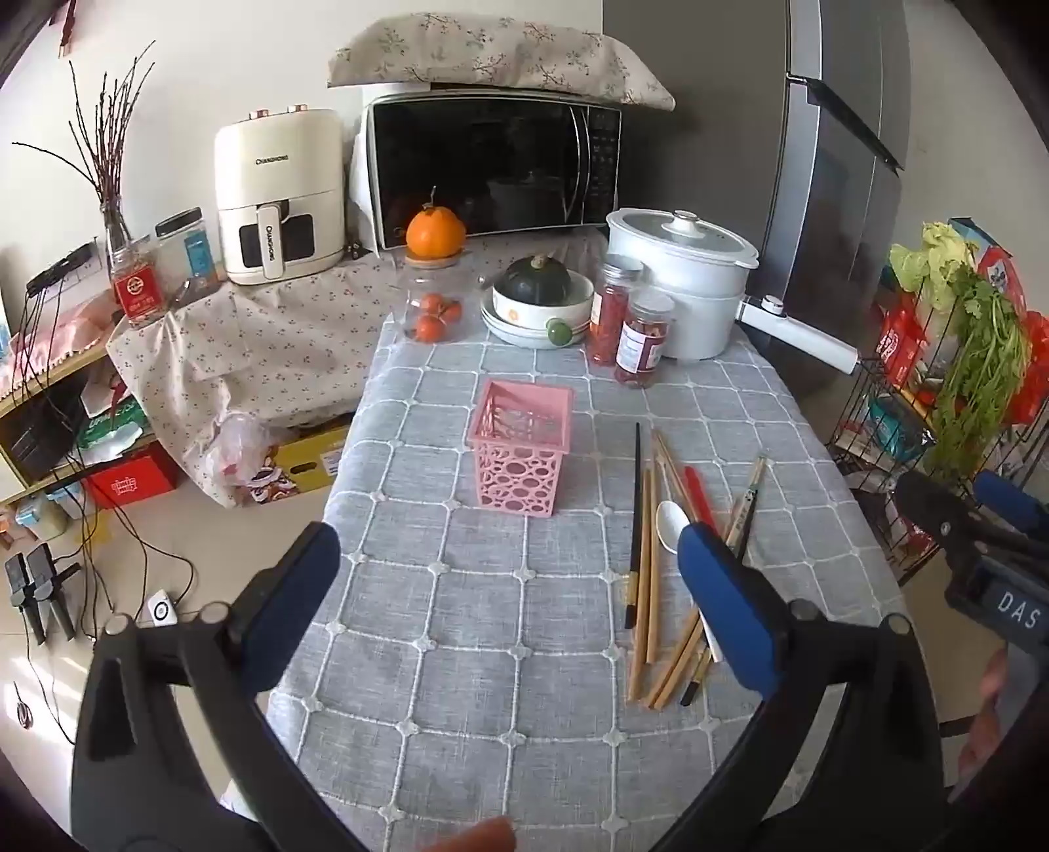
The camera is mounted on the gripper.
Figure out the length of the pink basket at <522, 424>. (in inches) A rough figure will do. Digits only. 5
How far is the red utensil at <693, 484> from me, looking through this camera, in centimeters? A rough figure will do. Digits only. 38
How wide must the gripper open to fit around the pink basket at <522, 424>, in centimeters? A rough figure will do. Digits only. 7
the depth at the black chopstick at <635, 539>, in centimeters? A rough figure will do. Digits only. 34
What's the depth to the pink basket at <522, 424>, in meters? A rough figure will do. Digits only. 0.35
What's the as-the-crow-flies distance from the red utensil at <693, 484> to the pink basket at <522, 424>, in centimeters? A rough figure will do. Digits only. 19
